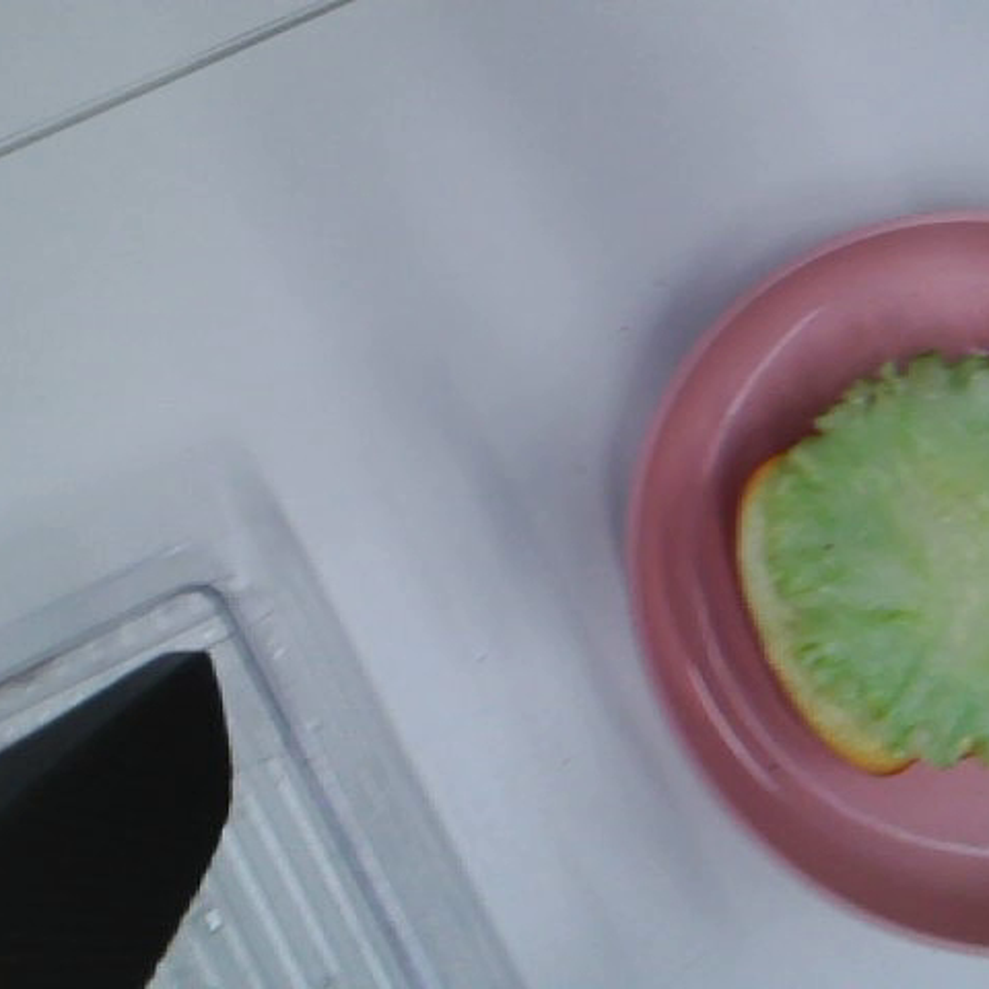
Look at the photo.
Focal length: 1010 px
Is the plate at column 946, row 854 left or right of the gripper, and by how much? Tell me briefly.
From here, 9.4 centimeters to the right.
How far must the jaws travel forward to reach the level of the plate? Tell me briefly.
13.6 centimeters ahead.
